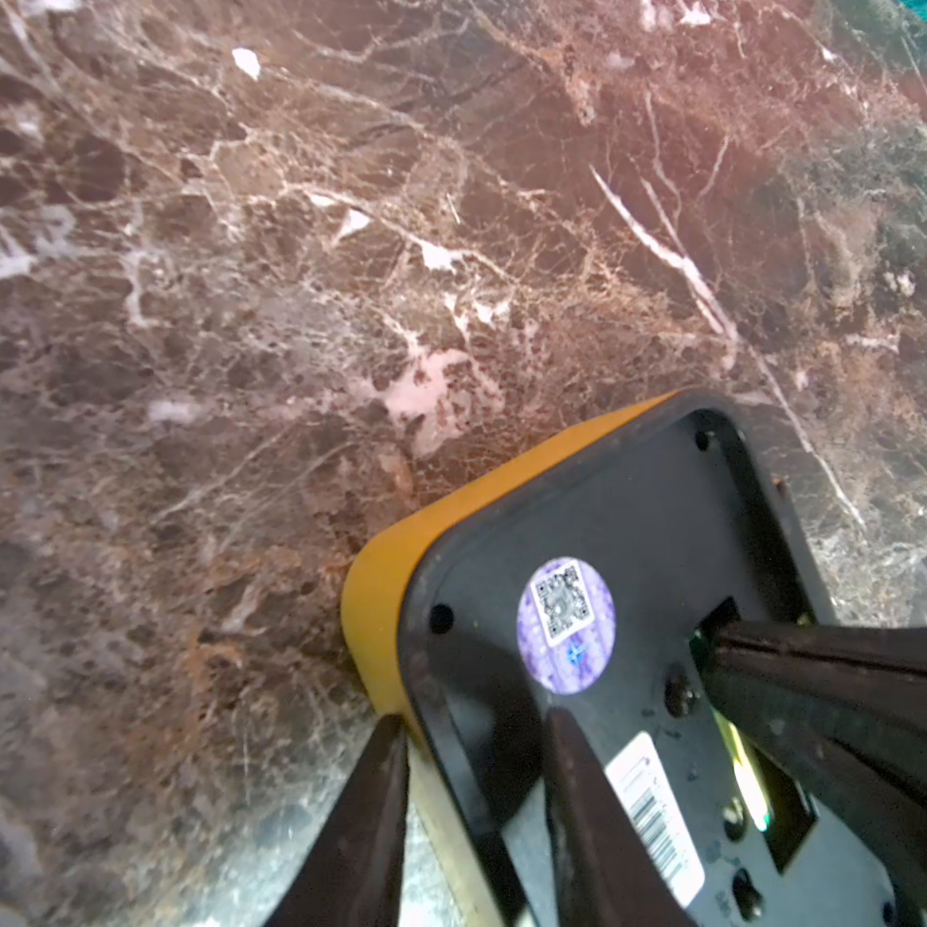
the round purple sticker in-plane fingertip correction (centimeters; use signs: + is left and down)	(-2, -1)
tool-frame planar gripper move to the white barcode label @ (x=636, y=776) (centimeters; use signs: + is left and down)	(-3, +1)
